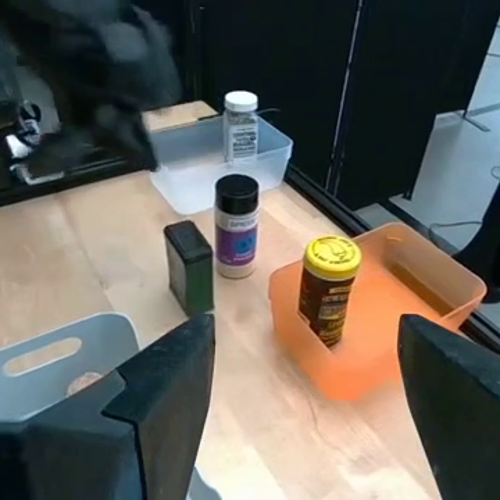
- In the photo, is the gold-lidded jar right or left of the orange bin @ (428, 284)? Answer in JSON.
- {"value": "left"}
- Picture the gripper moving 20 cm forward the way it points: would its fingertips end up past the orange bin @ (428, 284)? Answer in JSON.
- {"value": false}
